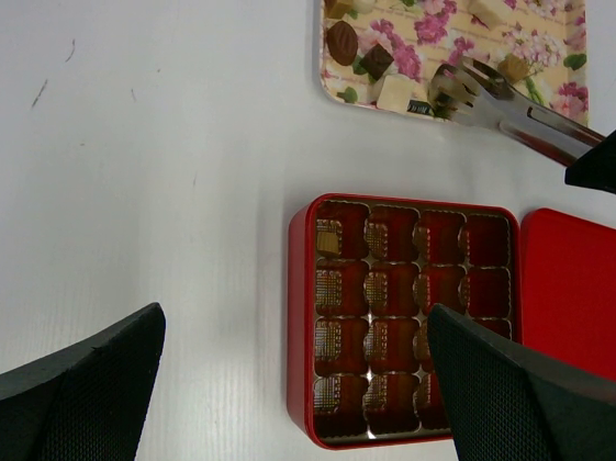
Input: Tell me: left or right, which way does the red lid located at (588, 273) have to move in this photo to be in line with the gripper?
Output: Left.
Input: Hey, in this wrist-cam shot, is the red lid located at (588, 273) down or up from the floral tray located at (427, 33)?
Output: Down.
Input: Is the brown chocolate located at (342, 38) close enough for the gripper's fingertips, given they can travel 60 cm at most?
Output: Yes.
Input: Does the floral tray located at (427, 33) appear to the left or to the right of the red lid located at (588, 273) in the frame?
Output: Left.
